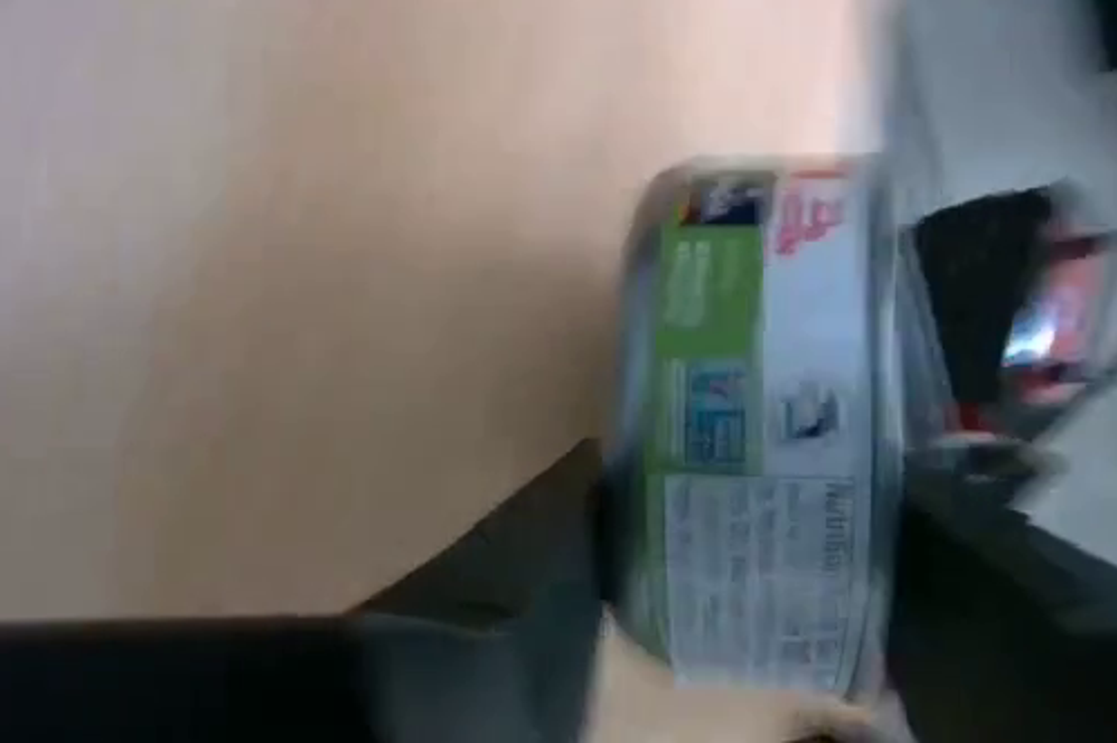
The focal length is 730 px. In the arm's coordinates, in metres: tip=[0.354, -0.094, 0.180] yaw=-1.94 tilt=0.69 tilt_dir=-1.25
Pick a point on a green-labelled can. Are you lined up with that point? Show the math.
Green-labelled can: pixel (757, 421)
Spot straight below the gripper: (614, 449)
Offset right in the picture ≈ -0.016 m, ignoring height (the point only appears right of the landing spot because of the viewpoint)
Offset up in the picture ≈ 0.008 m
Picture right, in the arm's axes = (cos(yaw), sin(yaw)) = (cos(-1.94), sin(-1.94)) = (-0.361, -0.933)
Picture up, in the arm's axes = (-sin(yaw), cos(yaw)) = (0.933, -0.361)
Move = offset right * picture right + offset up * picture up = -0.016 * (-0.361, -0.933) + 0.008 * (0.933, -0.361) = (0.013, 0.012) m
New position = tip + move = (0.354, -0.094) + (0.013, 0.012) = (0.367, -0.082) m
Distance to move = sqrt(0.013^2 + 0.012^2) = 0.018 m
Lined up (within 0.02 m)? 0.018 < 0.02, so yes
